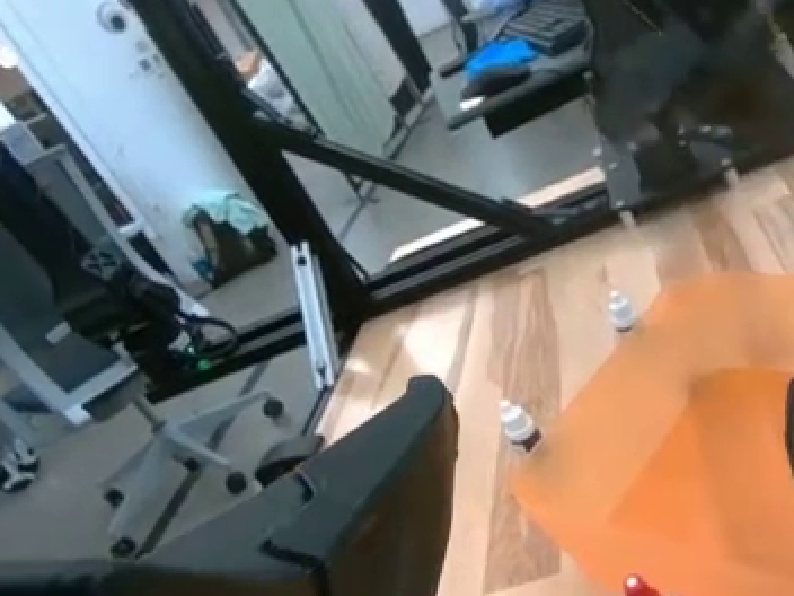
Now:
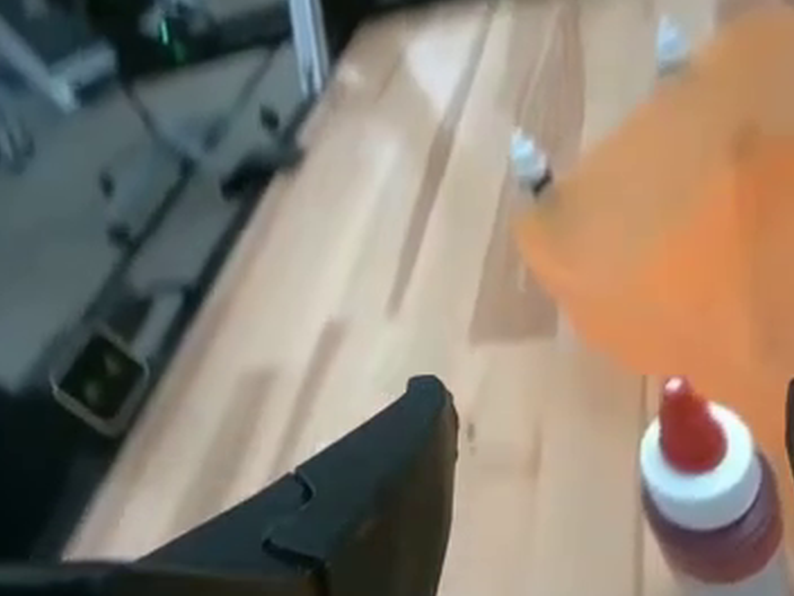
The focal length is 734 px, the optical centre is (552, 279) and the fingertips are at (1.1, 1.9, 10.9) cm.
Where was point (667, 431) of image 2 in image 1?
out of view
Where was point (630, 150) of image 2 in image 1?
[601, 401]
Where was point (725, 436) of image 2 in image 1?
out of view
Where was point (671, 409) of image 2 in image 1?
out of view
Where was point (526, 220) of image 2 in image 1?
[521, 473]
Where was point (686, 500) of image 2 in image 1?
out of view
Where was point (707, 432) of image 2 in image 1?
out of view
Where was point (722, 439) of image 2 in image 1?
out of view
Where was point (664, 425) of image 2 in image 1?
out of view
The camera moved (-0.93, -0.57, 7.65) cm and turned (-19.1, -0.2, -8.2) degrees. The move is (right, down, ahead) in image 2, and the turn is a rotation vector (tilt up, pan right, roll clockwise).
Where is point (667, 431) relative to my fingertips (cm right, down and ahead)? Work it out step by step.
Match in image 1: out of view, so can't triangulate
Depth ≈ 16.1 cm
Right of the camera = (x - centre x) * depth / focal length = (667 - 552) * 16.1 / 734 = 2.5 cm
Down from the camera = (y - centre y) * depth / focal length = (431 - 279) * 16.1 / 734 = 3.3 cm
From the fingertips = (right, down, depth) - fingertips = (2.5, 3.3, 16.1) - (1.1, 1.9, 10.9) = (1.4, 1.4, 5.2) cm
Would the fingertips close on that exact spot? no
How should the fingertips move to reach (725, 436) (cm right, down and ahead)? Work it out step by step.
Match in image 1: out of view, so can't triangulate
Depth ≈ 16.7 cm
Right of the camera = (x - centre x) * depth / focal length = (725 - 552) * 16.7 / 734 = 3.9 cm
Down from the camera = (y - centre y) * depth / focal length = (436 - 279) * 16.7 / 734 = 3.6 cm
From the fingertips = (right, down, depth) - fingertips = (3.9, 3.6, 16.7) - (1.1, 1.9, 10.9) = (2.8, 1.7, 5.8) cm
Would the fingertips close on that exact spot? no
